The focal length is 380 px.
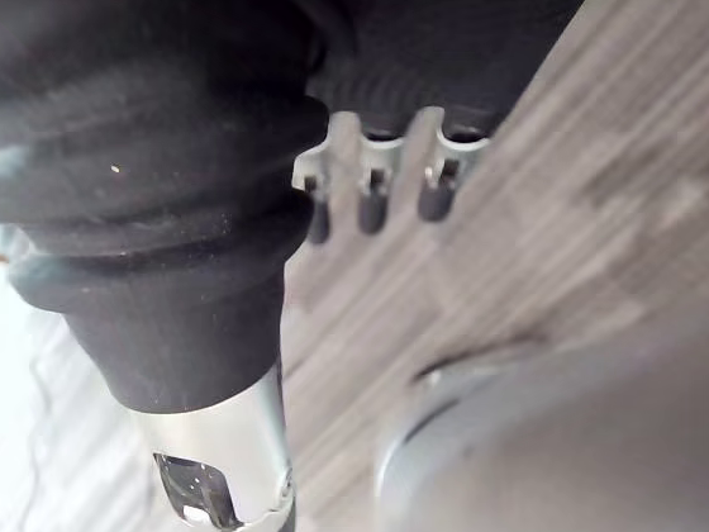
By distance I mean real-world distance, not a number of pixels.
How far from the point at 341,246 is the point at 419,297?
0.482 feet

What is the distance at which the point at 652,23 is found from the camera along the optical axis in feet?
1.540

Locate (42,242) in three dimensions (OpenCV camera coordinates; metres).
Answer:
(-0.045, -0.003, 0.054)

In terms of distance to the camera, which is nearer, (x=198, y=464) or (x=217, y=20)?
(x=217, y=20)

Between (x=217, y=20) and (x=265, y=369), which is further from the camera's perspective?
(x=265, y=369)

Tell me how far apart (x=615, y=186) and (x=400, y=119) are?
0.470 metres

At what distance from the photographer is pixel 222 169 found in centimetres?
5.2

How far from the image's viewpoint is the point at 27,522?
0.893m

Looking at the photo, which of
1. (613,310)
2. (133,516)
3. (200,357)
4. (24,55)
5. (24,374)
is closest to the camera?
(24,55)

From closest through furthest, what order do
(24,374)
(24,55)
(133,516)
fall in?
1. (24,55)
2. (133,516)
3. (24,374)

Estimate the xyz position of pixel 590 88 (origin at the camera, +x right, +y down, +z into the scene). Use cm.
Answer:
(29.2, -21.9, 49.0)

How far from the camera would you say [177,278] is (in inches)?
2.17

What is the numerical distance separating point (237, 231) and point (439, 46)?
0.054 meters

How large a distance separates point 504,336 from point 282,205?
0.479 m

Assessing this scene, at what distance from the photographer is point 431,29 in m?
0.072

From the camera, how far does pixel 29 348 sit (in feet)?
3.086

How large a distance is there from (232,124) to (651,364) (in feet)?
0.649

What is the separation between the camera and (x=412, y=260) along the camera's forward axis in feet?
1.791

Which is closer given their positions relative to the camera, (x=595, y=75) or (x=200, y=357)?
(x=200, y=357)

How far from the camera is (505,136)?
52.3 cm

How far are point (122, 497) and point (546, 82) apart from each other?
106.7 cm

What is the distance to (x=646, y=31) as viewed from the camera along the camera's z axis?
0.471 m

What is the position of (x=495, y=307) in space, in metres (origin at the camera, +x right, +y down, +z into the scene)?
(0.183, 0.054, 0.497)
